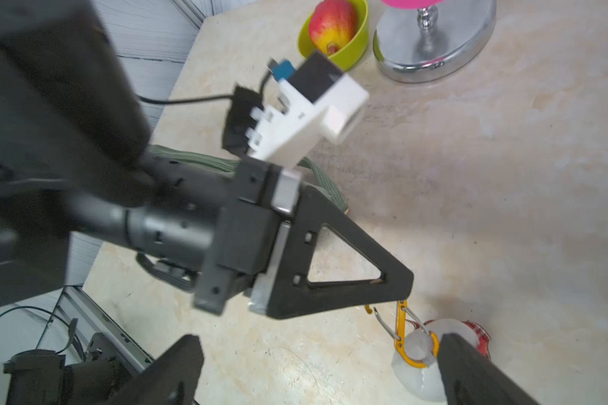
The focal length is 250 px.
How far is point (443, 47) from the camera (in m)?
0.292
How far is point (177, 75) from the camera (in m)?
0.650
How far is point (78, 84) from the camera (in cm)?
8.0
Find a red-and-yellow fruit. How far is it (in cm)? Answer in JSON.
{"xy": [334, 20], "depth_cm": 33.2}
